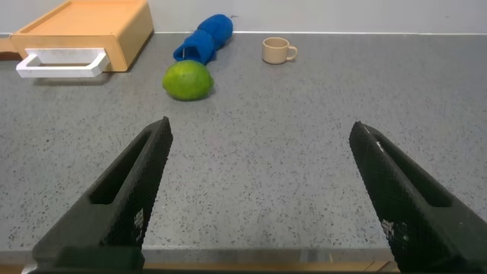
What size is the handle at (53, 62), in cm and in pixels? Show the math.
Real span ≈ 15.5 cm
Edges: (20, 62), (109, 62)
Span in the image = 109 − 20 = 89 px
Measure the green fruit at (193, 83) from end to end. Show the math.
Real span ≈ 7.7 cm
Edges: (167, 70), (209, 91)
Span in the image = √((209 − 167)² + (91 − 70)²) = 47 px
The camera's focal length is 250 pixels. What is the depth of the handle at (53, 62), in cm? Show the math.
Depth = focal length × real span / span in the image = 250 × 15.5 / 89 = 43.5 cm
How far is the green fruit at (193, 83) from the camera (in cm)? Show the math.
Depth = focal length × real span / span in the image = 250 × 7.7 / 47 = 41.0 cm
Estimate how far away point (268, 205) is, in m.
0.29
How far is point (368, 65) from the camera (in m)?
0.53
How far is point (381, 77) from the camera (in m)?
0.49
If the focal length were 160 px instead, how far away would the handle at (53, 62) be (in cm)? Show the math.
Depth = focal length × real span / span in the image = 160 × 15.5 / 89 = 27.9 cm
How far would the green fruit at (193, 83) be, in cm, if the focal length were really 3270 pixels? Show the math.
Depth = focal length × real span / span in the image = 3270 × 7.7 / 47 = 535.7 cm
